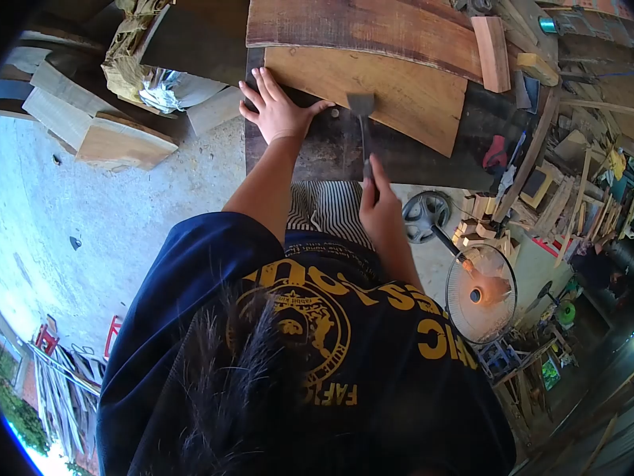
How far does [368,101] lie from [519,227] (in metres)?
2.327

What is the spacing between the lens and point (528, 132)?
0.457 metres

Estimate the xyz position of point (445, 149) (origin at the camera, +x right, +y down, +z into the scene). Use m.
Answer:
(0.284, -0.199, 0.464)

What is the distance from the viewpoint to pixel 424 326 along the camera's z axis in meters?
0.200

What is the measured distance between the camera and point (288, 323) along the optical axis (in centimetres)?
14.8

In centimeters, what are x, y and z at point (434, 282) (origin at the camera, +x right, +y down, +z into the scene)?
(103.7, 39.9, 195.4)

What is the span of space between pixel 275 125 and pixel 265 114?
1.07 inches

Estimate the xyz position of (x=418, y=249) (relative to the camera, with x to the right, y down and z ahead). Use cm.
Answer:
(75.3, 8.3, 170.0)

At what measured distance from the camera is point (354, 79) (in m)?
0.373

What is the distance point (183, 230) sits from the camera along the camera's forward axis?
232mm

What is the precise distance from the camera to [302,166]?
46.9 cm

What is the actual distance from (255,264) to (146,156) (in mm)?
1176

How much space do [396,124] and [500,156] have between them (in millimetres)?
311

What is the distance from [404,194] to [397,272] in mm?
1172

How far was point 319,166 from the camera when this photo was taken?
474 mm

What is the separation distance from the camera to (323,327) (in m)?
0.154

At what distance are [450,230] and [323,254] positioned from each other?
1.619 m

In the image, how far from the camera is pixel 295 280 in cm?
18.2
